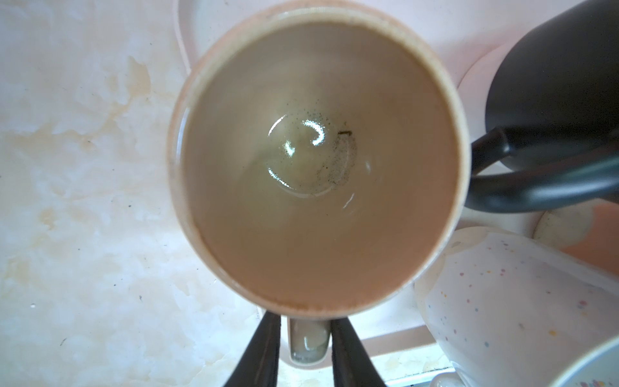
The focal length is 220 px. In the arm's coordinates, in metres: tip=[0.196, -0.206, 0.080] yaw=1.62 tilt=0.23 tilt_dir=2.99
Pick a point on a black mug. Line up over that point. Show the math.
Black mug: at (551, 116)
Spot straight below the gripper: (303, 315)
Error right in the image ≈ 0.101 m
Error up in the image ≈ 0.078 m
Image right, in the arm's axes = (cos(yaw), sin(yaw)) = (cos(1.62), sin(1.62)) = (-0.049, 0.999)
Image up, in the arm's axes = (-sin(yaw), cos(yaw)) = (-0.999, -0.049)
Move = error right · image right + error up · image up = 0.101 · (-0.049, 0.999) + 0.078 · (-0.999, -0.049) = (-0.083, 0.097) m
New position = tip + move = (0.196, -0.206) + (-0.083, 0.097) = (0.113, -0.109) m
Distance to move = √((-0.083)² + 0.097²) = 0.128 m
Lined up before the move (within 0.02 m)? 0.128 ≥ 0.02, so no
